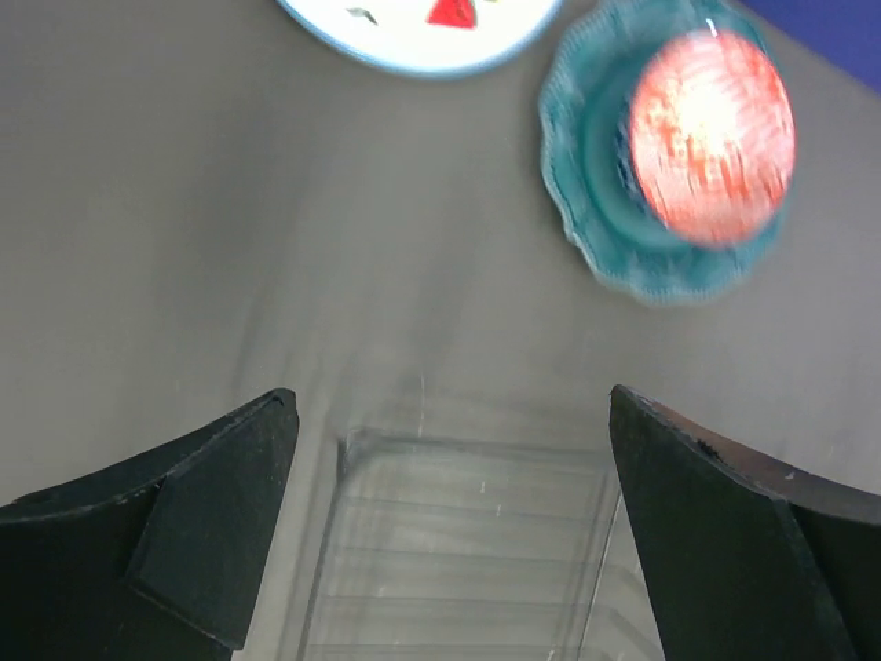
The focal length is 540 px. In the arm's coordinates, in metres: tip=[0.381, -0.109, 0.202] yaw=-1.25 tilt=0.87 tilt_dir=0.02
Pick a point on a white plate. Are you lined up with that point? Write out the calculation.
White plate: pixel (415, 37)
Where the gripper would land if it went straight down: (350, 349)
Offset right in the image ~ 0.036 m
Offset up in the image ~ 0.181 m
Image right, in the arm's axes = (cos(yaw), sin(yaw)) = (cos(-1.25), sin(-1.25)) = (0.315, -0.949)
Image up, in the arm's axes = (-sin(yaw), cos(yaw)) = (0.949, 0.315)
Move = offset right * image right + offset up * image up = 0.036 * (0.315, -0.949) + 0.181 * (0.949, 0.315) = (0.183, 0.023) m
New position = tip + move = (0.381, -0.109) + (0.183, 0.023) = (0.564, -0.086) m
Distance to move = sqrt(0.183**2 + 0.023**2) = 0.184 m
Lined up (within 0.02 m)? 0.184 >= 0.02, so no
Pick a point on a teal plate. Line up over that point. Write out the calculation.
Teal plate: pixel (638, 258)
Where the gripper would land if it went straight down: (350, 349)
Offset right in the image ~ 0.188 m
Offset up in the image ~ 0.058 m
Image right, in the arm's axes = (cos(yaw), sin(yaw)) = (cos(-1.25), sin(-1.25)) = (0.315, -0.949)
Image up, in the arm's axes = (-sin(yaw), cos(yaw)) = (0.949, 0.315)
Move = offset right * image right + offset up * image up = 0.188 * (0.315, -0.949) + 0.058 * (0.949, 0.315) = (0.114, -0.160) m
New position = tip + move = (0.381, -0.109) + (0.114, -0.160) = (0.495, -0.269) m
Distance to move = sqrt(0.114**2 + (-0.160)**2) = 0.196 m
Lined up to begin with (within 0.02 m)? 0.196 >= 0.02, so no
